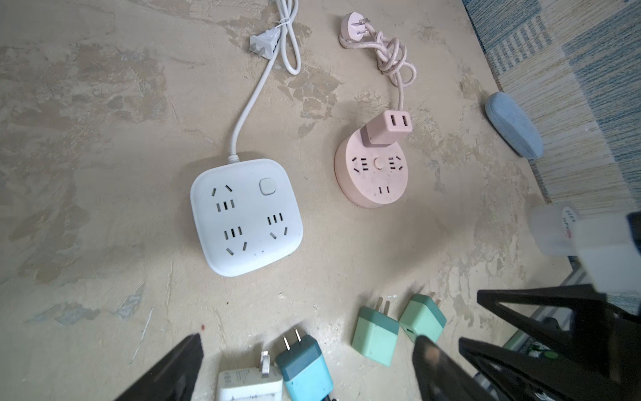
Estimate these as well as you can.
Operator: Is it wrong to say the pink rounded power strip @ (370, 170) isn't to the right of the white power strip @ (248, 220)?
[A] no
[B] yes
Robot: [B]
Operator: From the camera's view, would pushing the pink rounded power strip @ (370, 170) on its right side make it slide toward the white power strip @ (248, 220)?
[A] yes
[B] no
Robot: [A]
